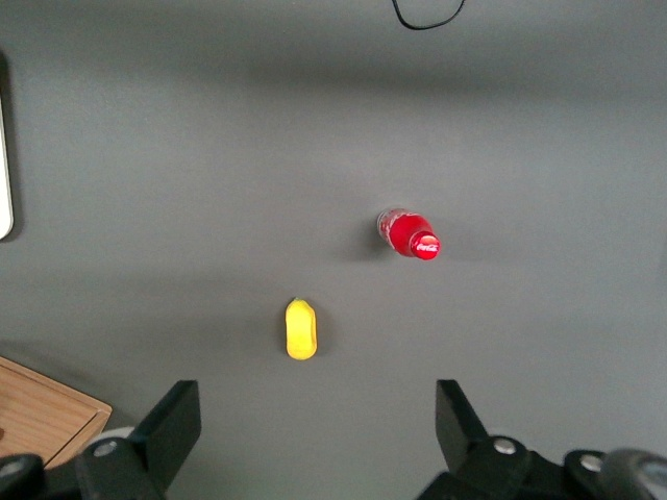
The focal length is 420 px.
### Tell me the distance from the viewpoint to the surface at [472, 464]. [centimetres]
9.7

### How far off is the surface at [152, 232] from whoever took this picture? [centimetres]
58.2

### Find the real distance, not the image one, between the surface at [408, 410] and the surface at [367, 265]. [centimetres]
24.9

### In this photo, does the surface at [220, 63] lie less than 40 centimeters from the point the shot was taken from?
No

